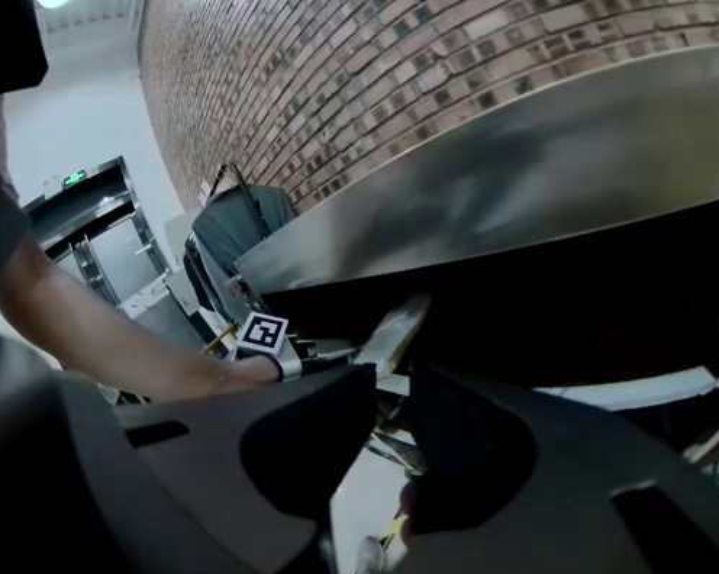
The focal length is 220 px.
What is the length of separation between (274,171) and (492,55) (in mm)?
1003

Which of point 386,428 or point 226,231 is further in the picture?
point 226,231

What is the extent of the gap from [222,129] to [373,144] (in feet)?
3.652

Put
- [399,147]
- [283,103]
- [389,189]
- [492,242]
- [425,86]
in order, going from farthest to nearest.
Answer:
[283,103]
[399,147]
[425,86]
[389,189]
[492,242]

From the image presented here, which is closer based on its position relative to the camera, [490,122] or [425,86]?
[490,122]

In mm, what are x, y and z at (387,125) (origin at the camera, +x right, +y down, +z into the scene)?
(72, -480, 543)

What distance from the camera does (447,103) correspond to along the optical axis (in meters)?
0.415

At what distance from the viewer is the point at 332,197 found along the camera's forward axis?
0.560 feet

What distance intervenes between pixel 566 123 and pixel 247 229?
3.464ft

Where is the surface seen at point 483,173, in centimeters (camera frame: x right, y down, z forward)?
(6.5, -6.0, 9.5)

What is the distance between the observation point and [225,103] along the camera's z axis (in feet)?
2.961

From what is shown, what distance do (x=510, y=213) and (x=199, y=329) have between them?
147.08 inches

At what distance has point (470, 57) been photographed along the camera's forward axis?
308 mm

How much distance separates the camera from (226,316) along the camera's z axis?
3.846 ft

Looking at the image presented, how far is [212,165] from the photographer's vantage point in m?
1.359

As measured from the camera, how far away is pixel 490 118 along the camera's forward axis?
0.076 m

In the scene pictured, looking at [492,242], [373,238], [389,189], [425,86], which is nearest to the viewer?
[492,242]

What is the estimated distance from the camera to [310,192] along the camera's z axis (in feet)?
2.965

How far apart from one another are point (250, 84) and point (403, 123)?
0.837 m

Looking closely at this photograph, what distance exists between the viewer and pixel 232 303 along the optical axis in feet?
2.905

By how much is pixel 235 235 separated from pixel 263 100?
61.9cm

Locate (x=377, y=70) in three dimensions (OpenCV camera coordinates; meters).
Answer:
(0.030, -0.617, 0.449)

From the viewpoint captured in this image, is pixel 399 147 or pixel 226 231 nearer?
pixel 399 147
